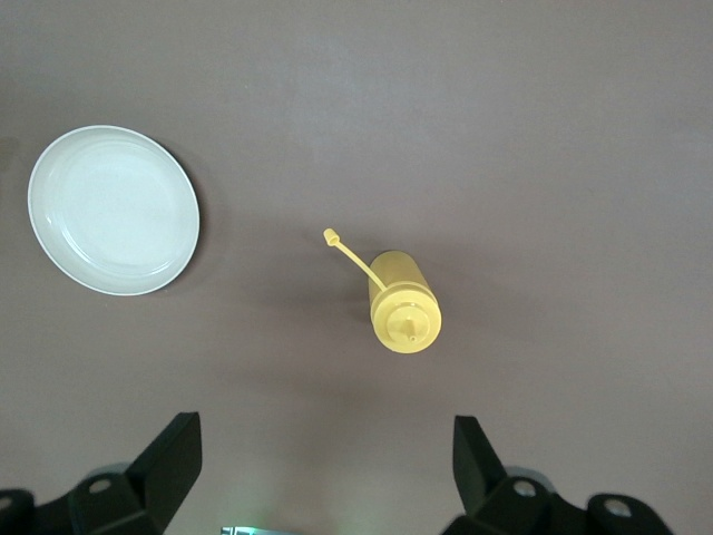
Question: 40 inches — is the spot at (52, 188) closer than that to the camera?
Options: Yes | No
Answer: Yes

Question: From where this photo was taken, how far away is the spot at (402, 363)?
Options: 5.9 inches | 11.5 inches | 22.7 inches | 44.6 inches
Answer: 22.7 inches

Question: Can you tell how far the spot at (572, 501) is from the camera?
Options: 46.6 inches | 24.9 inches | 13.3 inches
Answer: 24.9 inches

Question: the depth at the spot at (615, 402)?
Options: 15.8 inches | 23.3 inches
Answer: 23.3 inches

Question: how far between the spot at (402, 363) and the spot at (52, 188)
Options: 7.7 inches | 18.9 inches | 29.5 inches | 12.1 inches
Answer: 18.9 inches

